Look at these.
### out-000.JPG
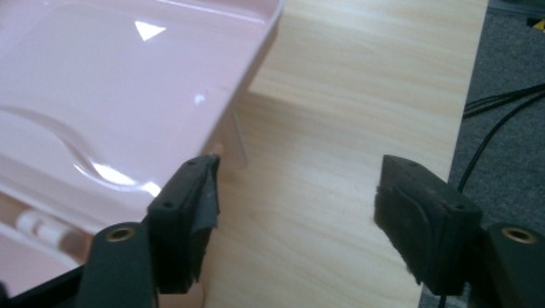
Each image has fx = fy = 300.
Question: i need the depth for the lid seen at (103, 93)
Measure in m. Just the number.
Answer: 0.196

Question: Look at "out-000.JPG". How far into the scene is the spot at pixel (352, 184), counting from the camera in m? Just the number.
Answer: 0.230

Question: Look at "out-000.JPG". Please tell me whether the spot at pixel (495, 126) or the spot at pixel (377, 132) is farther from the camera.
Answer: spot at pixel (495, 126)

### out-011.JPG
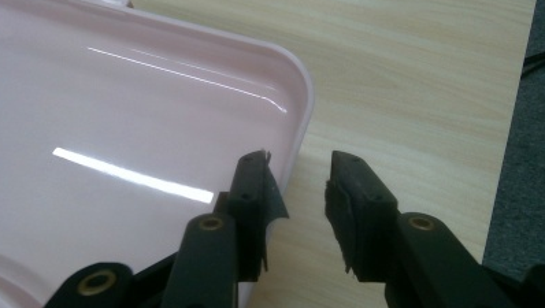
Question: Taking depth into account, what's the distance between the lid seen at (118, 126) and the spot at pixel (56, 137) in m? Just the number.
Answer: 0.047

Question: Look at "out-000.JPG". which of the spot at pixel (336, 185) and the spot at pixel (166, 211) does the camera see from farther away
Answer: spot at pixel (336, 185)

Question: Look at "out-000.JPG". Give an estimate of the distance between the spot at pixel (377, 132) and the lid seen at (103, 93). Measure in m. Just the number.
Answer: 0.203

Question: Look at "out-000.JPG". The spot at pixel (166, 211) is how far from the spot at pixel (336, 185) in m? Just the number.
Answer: 0.180

